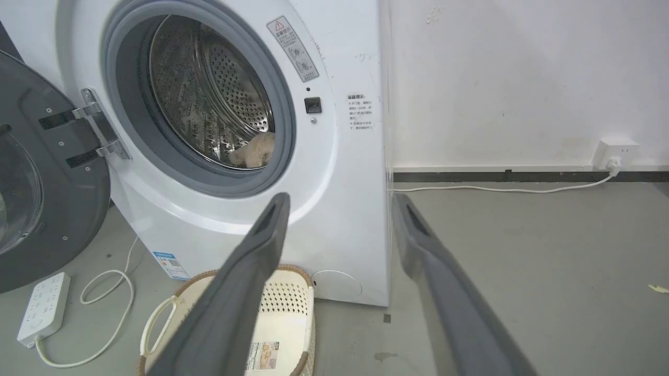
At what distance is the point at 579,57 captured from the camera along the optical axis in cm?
65.3

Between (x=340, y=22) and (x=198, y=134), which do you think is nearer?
(x=340, y=22)

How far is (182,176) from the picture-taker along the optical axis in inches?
19.83

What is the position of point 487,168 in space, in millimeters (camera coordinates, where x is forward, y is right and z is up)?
(875, 538, 58)

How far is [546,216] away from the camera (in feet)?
2.44

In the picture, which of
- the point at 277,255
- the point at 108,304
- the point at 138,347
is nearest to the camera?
the point at 277,255

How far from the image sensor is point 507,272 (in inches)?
24.59

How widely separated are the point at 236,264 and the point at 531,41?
2.981ft

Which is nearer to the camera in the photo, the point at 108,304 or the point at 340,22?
the point at 340,22

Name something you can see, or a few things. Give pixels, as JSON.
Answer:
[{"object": "white power strip", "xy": [44, 308]}]

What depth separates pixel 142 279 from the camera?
78.2 centimetres

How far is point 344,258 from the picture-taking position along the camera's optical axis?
50.0 cm

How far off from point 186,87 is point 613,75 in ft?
3.68

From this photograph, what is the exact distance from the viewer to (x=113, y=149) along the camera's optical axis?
18.86 inches

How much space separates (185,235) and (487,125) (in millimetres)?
914

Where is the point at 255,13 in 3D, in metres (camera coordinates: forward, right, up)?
(0.310, -0.093, 0.211)

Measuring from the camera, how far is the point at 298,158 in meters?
0.42

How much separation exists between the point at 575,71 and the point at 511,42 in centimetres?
19.9
